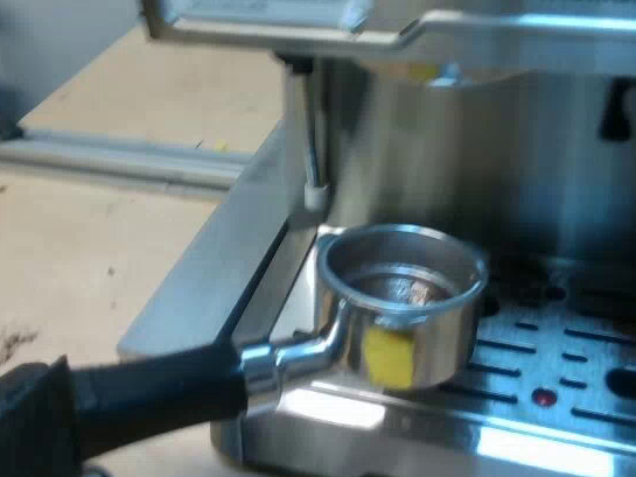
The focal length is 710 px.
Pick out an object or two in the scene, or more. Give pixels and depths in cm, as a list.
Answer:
- drip tray [543, 416]: 32.1 cm
- handle [158, 392]: 22.0 cm
- metal holder [402, 293]: 26.4 cm
- steam wand [309, 141]: 38.7 cm
- rail [98, 159]: 57.9 cm

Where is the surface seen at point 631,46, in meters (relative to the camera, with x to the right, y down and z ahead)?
(0.089, -0.054, 0.200)

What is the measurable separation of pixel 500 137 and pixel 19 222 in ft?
1.257

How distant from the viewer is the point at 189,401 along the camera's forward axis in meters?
0.223

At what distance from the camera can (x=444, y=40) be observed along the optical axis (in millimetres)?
216

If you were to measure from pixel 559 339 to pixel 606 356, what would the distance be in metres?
0.023

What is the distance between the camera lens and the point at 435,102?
0.360 metres

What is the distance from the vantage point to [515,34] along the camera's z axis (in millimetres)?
208

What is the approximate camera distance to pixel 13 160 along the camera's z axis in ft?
2.009

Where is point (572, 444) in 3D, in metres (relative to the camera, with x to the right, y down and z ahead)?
(0.111, 0.090, 0.310)

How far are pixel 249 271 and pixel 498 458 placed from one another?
0.178m

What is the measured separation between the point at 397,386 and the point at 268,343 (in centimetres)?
4.5

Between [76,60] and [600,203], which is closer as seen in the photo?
[600,203]

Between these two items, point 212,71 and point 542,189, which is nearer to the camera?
point 542,189

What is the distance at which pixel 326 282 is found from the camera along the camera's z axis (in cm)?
23.4

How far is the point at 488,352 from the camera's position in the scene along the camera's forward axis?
351mm

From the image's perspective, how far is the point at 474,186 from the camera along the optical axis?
384 mm

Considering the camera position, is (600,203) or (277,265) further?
(277,265)
